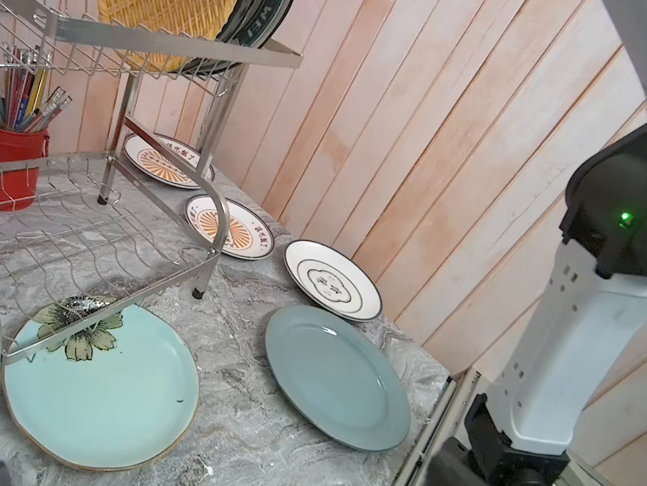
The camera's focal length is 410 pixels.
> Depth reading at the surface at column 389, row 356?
about 73.3 cm
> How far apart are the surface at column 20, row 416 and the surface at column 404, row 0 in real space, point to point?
about 83.6 cm
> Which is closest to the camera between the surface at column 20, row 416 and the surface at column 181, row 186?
the surface at column 20, row 416
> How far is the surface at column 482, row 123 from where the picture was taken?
about 78.9 cm
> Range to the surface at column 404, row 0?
about 80.3 cm
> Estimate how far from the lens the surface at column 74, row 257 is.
about 50.0 cm
